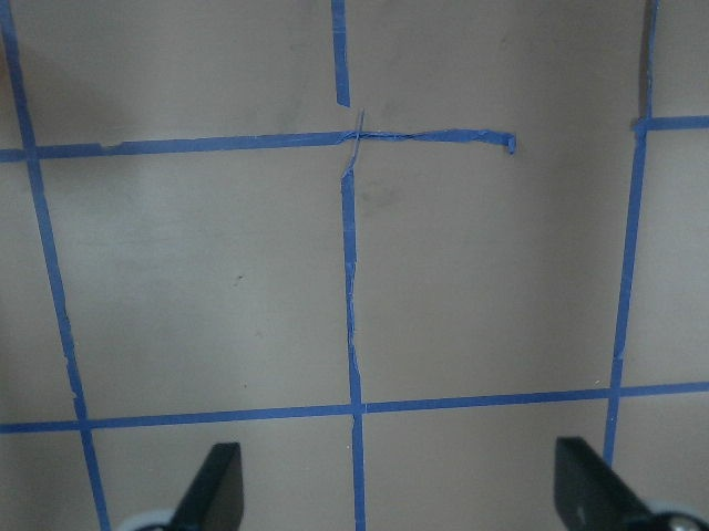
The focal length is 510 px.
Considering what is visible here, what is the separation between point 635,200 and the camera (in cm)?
42.7

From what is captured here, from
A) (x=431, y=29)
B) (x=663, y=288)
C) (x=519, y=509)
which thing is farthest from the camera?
(x=519, y=509)

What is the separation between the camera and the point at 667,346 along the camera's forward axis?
18.25 inches

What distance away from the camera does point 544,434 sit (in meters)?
0.48

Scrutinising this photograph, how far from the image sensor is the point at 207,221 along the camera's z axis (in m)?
0.42

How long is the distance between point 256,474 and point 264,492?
2.2cm

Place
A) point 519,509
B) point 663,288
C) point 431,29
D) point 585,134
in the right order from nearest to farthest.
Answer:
point 431,29 → point 585,134 → point 663,288 → point 519,509

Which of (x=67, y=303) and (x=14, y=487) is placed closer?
(x=67, y=303)

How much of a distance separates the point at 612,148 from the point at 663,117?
0.05m

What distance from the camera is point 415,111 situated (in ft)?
1.31

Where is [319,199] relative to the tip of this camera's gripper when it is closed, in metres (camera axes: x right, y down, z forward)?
(-0.042, -0.112, 0.255)

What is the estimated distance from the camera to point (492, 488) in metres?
0.50

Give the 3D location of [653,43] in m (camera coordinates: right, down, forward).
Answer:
(0.229, -0.173, 0.394)

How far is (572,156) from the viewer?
415 mm

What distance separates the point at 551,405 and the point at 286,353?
0.25 m

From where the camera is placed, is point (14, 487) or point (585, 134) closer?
point (585, 134)

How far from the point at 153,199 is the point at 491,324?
0.30 m

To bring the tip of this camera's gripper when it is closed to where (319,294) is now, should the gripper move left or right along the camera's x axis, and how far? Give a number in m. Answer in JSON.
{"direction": "left", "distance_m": 0.043}

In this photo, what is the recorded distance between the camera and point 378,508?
496 mm

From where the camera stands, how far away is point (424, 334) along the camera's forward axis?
45.0 cm

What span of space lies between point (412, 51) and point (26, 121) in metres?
0.30

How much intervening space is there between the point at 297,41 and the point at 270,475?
37.9 centimetres

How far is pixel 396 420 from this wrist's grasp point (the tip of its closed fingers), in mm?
323

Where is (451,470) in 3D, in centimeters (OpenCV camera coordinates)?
(9.1, 19.4, 48.9)

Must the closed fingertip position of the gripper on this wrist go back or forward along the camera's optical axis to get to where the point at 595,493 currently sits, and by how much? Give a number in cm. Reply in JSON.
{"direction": "back", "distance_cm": 4.1}

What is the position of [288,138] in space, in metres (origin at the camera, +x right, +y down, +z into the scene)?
(-0.053, -0.101, 0.402)
